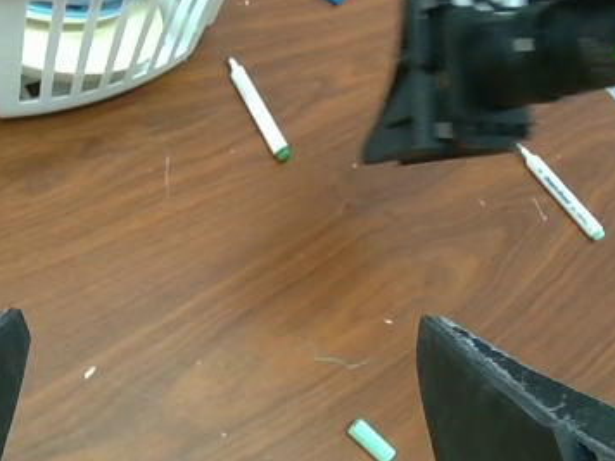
estimated depth of pixel x=99, y=375 ... 0.393 m
lens-to-pixel x=567, y=159 distance ... 0.672 m
camera depth of pixel x=588, y=201 ... 0.651 m
range to pixel x=278, y=353 ... 0.446 m
sensor-to-pixel x=211, y=189 distance ... 0.496 m
3D distance between pixel x=99, y=375 and pixel x=567, y=159 ... 0.493 m
